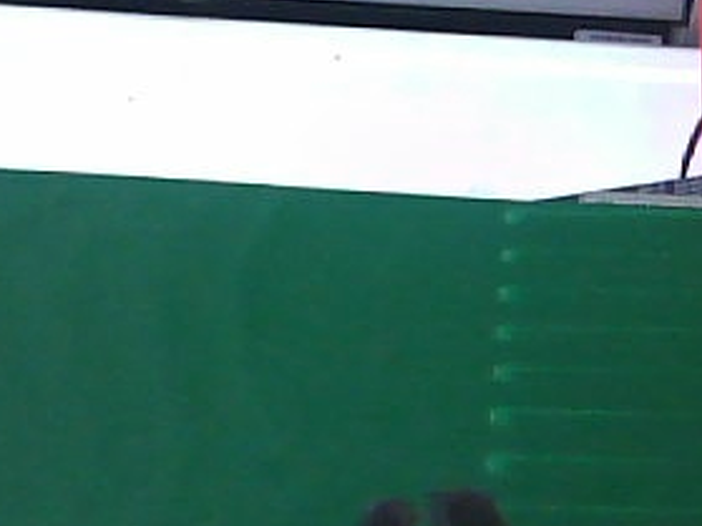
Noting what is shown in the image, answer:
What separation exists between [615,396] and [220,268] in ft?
0.392

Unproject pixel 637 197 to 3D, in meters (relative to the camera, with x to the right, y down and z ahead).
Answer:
(0.087, -0.020, 0.373)

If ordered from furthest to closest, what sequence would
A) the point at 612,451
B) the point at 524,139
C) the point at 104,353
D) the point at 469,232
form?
the point at 524,139, the point at 469,232, the point at 104,353, the point at 612,451

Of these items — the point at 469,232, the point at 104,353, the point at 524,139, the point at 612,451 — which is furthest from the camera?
the point at 524,139

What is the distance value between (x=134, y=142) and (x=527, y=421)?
262mm

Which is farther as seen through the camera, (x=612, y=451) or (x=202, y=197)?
(x=202, y=197)

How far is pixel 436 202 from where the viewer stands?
0.375 metres

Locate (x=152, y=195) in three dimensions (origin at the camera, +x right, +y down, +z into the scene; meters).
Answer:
(-0.061, -0.021, 0.384)

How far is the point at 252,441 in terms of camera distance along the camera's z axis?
1.046 feet

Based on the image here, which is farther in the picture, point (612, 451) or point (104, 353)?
point (104, 353)

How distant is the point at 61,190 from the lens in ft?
1.273

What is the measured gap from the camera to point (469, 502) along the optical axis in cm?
11.5

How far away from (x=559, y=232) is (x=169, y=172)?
20.1 centimetres

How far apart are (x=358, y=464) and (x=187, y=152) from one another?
0.235 metres

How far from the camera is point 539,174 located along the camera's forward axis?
0.492 m

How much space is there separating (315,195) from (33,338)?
0.093 m

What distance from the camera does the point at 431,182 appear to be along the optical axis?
49.3cm

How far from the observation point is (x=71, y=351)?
34.4 cm

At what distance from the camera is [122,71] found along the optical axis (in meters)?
0.556

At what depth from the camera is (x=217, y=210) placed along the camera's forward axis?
0.378 m

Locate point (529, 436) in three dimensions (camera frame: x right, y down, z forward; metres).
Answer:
(0.046, 0.044, 0.314)

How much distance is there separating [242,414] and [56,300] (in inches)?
2.76

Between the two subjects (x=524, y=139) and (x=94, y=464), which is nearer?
(x=94, y=464)
